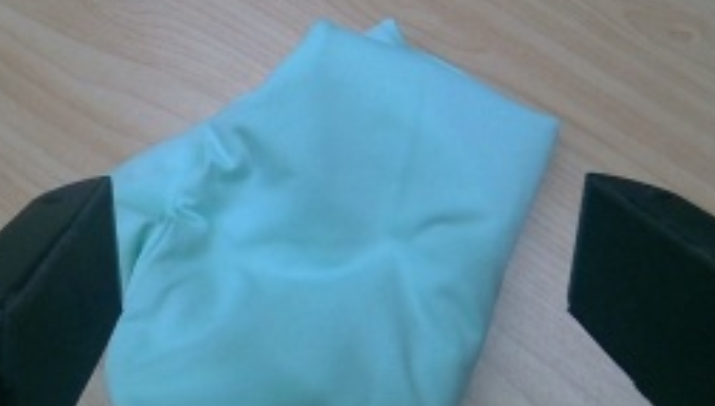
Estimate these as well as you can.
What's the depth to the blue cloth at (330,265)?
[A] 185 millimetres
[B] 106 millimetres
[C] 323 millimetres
A
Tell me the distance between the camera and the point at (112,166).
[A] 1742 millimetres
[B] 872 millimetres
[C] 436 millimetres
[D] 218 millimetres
D
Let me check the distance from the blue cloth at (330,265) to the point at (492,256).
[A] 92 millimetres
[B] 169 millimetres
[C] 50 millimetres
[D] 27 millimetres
C
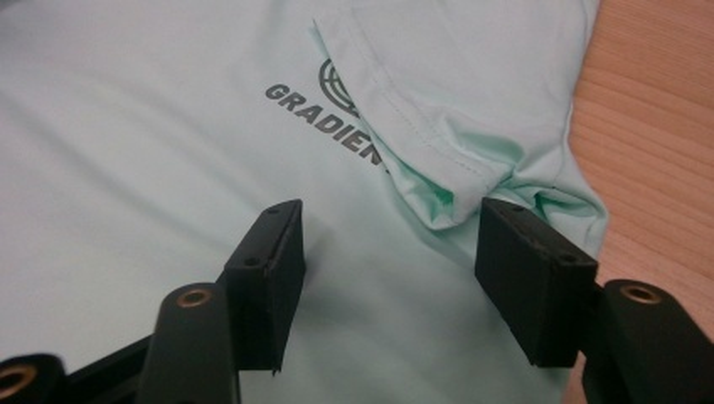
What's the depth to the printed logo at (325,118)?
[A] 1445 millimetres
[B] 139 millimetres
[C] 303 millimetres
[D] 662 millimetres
B
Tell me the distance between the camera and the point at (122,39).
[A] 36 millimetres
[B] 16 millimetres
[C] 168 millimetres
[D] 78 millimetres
C
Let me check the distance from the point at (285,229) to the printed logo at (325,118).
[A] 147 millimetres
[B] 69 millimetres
B
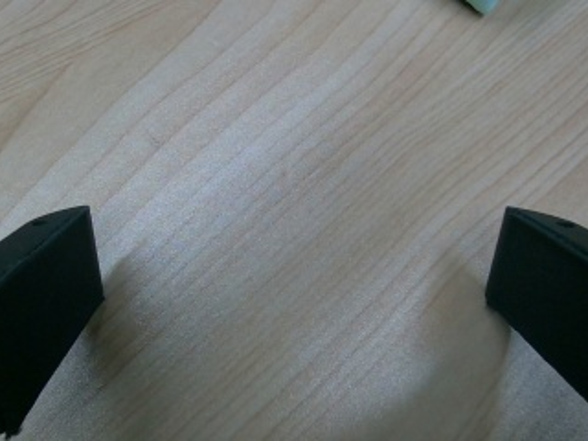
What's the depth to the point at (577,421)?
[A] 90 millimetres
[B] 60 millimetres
A
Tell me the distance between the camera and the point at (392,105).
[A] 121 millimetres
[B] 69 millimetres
A
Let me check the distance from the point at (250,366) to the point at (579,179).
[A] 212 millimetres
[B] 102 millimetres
B
